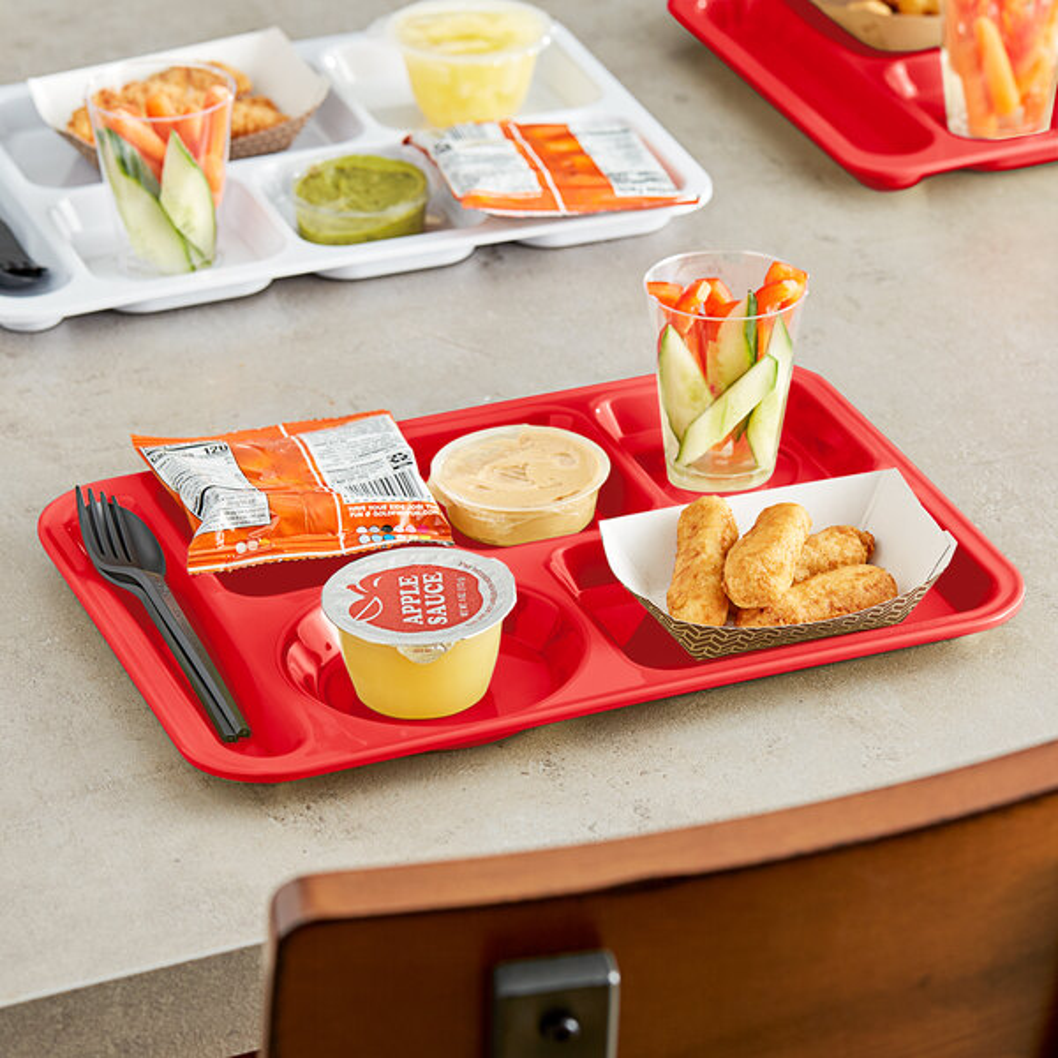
Q1. Quick one: depth of the paper food boat @ (826, 508)? Report lengths in centimeters. Round it.
A1. 110 cm.

Q2. Along whichever side is longest, how long is the fried chicken nugget pile @ (771, 568)? Report lengths in centimeters. Round it.
A2. 9 cm.

Q3. What's the end-to-end length of the second red tray @ (547, 616)? Report lengths in centimeters. Round it.
A3. 35 cm.

Q4. Compute the real length of the paper food boat @ (826, 508). Report lengths in centimeters. Round it.
A4. 14 cm.

